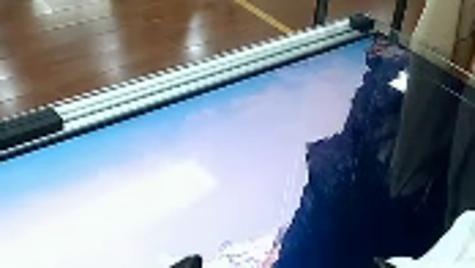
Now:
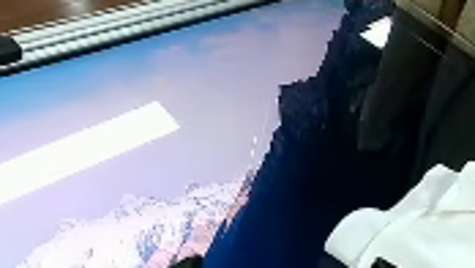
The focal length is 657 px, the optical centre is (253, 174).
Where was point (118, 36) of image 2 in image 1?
[152, 102]
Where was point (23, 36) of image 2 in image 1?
[63, 107]
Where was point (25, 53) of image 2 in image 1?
[66, 123]
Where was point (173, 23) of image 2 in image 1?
[200, 87]
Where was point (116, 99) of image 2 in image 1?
[150, 164]
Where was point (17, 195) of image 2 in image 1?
[59, 260]
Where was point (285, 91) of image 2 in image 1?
[311, 149]
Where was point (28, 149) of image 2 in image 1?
[68, 215]
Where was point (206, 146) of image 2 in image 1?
[237, 204]
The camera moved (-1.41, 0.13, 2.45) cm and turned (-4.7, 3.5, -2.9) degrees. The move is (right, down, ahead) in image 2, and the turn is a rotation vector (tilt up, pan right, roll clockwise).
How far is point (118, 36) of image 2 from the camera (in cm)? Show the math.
Match in image 1: (152, 102)
Lens distortion: small
Corrected for the turn = (152, 102) rotated by (4.7, -3.5, 2.9) degrees = (114, 40)
Shift in x = 114 - 118 = -4 px, too small to triangulate
Estimated depth: about 103.5 cm
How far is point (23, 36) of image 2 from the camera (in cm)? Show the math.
Match in image 1: (63, 107)
Lens distortion: small
Corrected for the turn = (63, 107) rotated by (4.7, -3.5, 2.9) degrees = (21, 39)
Shift in y = 39 - 36 = 3 px, too small to triangulate
Estimated depth: about 98.9 cm
